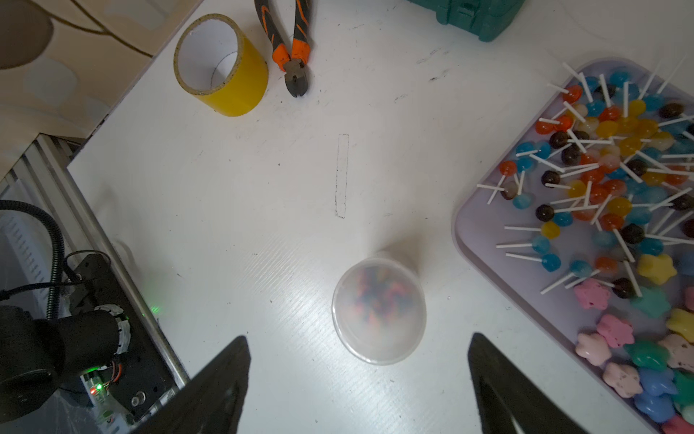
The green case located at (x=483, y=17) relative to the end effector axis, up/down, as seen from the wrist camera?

up by 13.9 cm

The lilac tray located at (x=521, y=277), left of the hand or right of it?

right

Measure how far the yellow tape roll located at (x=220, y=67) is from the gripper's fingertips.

about 34.5 cm

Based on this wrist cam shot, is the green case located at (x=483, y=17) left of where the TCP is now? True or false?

false

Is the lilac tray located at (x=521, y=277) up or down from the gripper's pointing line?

down

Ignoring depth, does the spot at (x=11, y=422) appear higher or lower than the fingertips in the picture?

lower

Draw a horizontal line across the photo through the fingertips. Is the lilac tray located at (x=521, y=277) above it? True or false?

true

